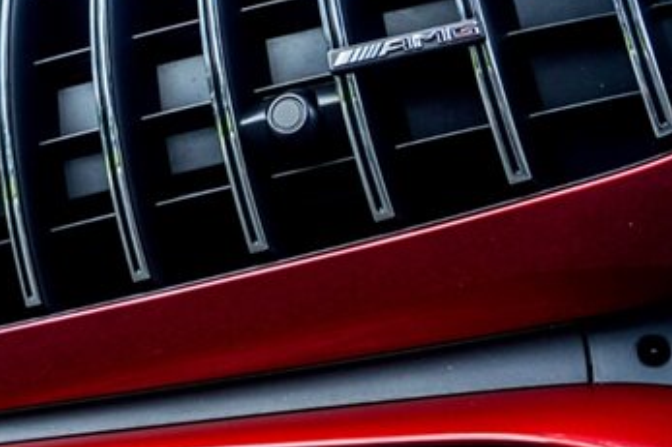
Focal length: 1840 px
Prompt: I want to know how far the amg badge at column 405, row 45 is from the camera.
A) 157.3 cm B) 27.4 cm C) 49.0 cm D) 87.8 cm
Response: D

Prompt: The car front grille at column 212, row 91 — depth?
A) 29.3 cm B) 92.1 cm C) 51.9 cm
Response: B

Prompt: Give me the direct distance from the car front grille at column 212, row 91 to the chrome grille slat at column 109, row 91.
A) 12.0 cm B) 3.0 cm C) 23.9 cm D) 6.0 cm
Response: D

